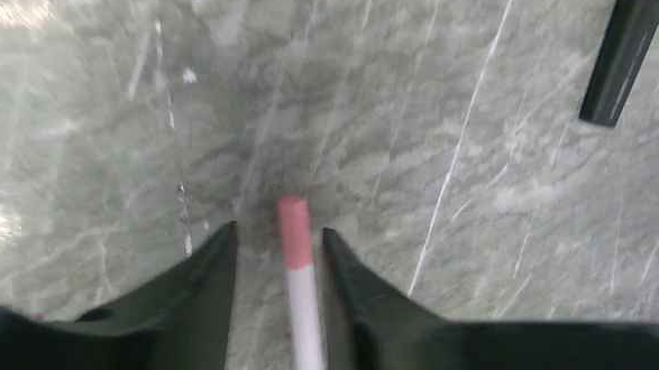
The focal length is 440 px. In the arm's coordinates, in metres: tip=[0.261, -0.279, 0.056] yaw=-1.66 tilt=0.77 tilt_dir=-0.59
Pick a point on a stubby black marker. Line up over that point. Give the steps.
Stubby black marker: pixel (634, 16)
Spot straight below the gripper: (241, 204)
Gap right in the picture ≈ 0.217 m
Gap up in the picture ≈ 0.089 m
Picture right, in the arm's axes = (cos(yaw), sin(yaw)) = (cos(-1.66), sin(-1.66)) = (-0.089, -0.996)
Picture up, in the arm's axes = (-sin(yaw), cos(yaw)) = (0.996, -0.089)
Move = gap right × picture right + gap up × picture up = 0.217 × (-0.089, -0.996) + 0.089 × (0.996, -0.089) = (0.069, -0.224) m
New position = tip + move = (0.261, -0.279) + (0.069, -0.224) = (0.330, -0.503) m
Length of the move = √(0.069² + (-0.224)²) = 0.234 m
Lined up already (within 0.02 m)? 0.234 ≥ 0.02, so no
